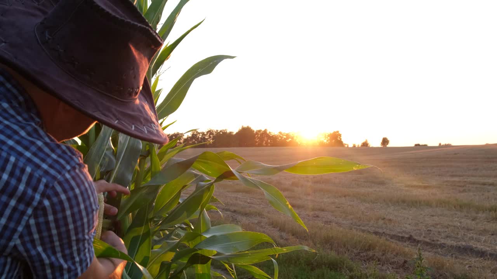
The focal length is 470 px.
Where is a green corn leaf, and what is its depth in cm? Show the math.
Location: (301, 167)
Edges: (235, 169), (370, 166)
Apparent span = sqrt((370 - 235)^2 + (169 - 166)^2) = 135 px
Actual span: about 37.6 cm
Distance from the camera = focal length * actual span / apparent span = 470 * 37.6 / 135 = 130.9 cm
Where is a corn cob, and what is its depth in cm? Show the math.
Location: (99, 216)
Edges: (98, 238), (101, 192)
Apparent span = sqrt((101 - 98)^2 + (238 - 192)^2) = 46 px
Actual span: about 10.3 cm
Distance from the camera = focal length * actual span / apparent span = 470 * 10.3 / 46 = 105.2 cm
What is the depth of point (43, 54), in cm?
79.8
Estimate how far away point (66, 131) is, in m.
0.861
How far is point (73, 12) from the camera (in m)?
0.818
